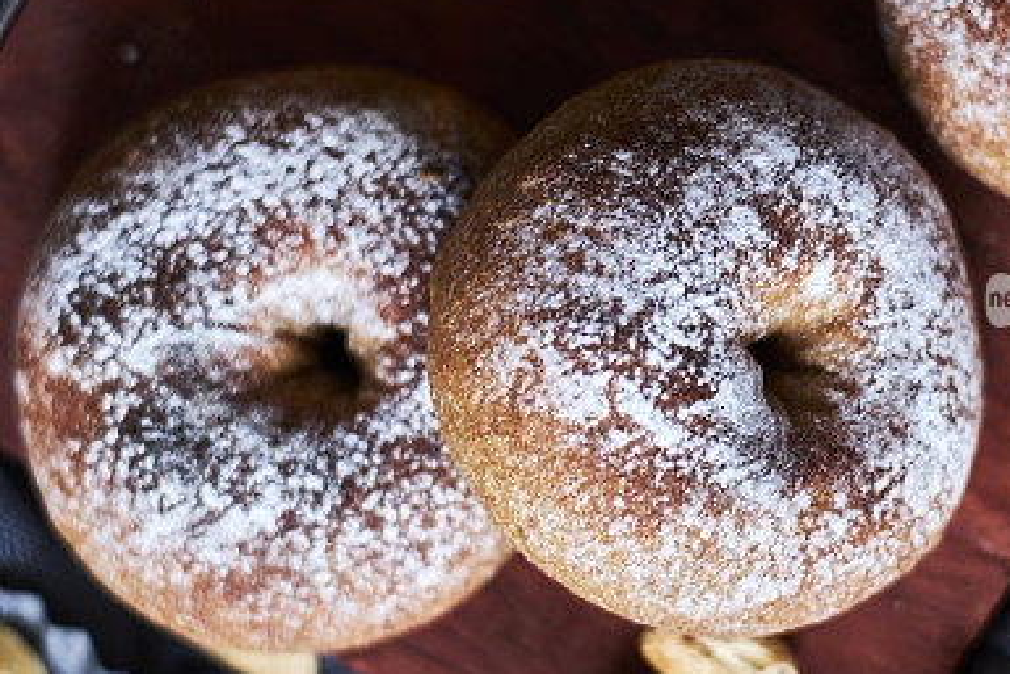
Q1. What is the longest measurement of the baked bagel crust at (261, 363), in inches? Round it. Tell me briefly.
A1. Measured end to end, the baked bagel crust at (261, 363) is approximately 3 in.

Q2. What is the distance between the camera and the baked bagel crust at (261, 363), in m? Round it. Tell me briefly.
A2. Along the camera's viewing axis, the baked bagel crust at (261, 363) is 0.36 m out.

